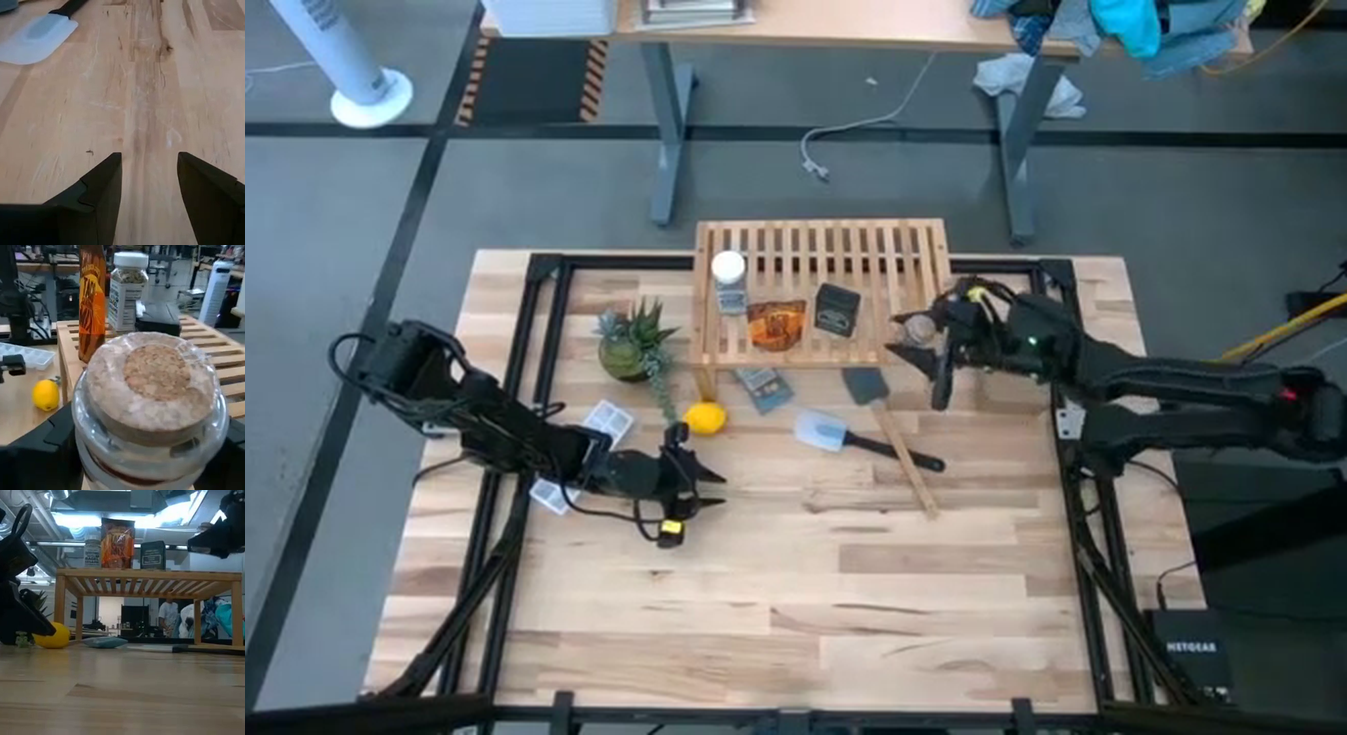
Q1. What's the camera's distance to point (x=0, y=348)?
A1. Around 56.3 cm.

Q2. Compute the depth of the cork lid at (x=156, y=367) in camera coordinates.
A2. Depth: 6.1 cm.

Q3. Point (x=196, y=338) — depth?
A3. Estimated at 34.2 cm.

